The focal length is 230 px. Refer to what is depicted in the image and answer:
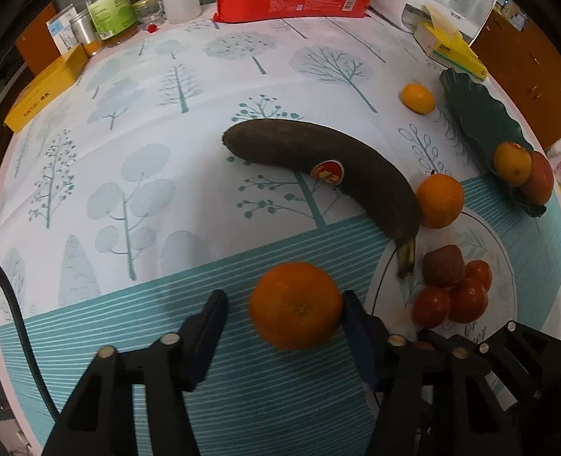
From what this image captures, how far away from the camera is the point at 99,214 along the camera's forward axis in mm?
136

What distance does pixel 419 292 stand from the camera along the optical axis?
135mm

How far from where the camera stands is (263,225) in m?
0.141

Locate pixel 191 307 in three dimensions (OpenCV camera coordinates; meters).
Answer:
(-0.053, 0.047, 0.123)

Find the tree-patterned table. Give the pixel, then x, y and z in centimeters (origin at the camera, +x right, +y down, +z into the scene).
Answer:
(132, 132), at (-13.1, -8.6, 16.0)

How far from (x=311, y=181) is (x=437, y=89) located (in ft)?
0.854

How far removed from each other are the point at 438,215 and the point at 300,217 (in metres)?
0.093

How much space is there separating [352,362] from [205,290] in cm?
10.0

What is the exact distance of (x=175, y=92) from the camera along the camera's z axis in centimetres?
17.7

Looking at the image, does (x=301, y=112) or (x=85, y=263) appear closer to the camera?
(x=85, y=263)

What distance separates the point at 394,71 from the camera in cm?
21.5

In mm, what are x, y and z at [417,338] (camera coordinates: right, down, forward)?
(95, 75, 124)

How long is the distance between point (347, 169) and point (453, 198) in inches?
2.96

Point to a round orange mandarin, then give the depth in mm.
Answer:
[295,304], 95 mm

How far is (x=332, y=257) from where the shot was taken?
0.453 ft

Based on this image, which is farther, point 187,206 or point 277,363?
point 187,206

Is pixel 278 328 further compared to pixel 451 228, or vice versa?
pixel 451 228

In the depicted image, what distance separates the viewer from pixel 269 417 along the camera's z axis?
10.5cm

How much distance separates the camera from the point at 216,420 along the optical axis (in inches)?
3.99
